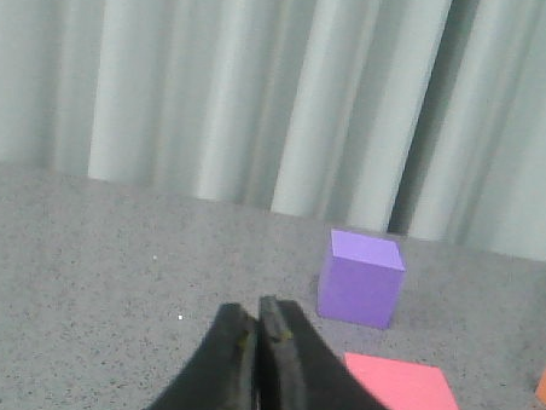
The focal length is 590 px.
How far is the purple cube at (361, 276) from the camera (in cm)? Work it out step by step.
True size ≈ 8.0 cm
Opposite edges: (352, 322), (370, 236)
Size in the image = √((370 − 352)² + (322 − 236)²) = 88 px
Depth = focal length × true size / size in the image = 590 × 8.0 / 88 = 53.6 cm
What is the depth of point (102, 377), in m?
0.39
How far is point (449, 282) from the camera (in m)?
0.63
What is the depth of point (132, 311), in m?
0.47
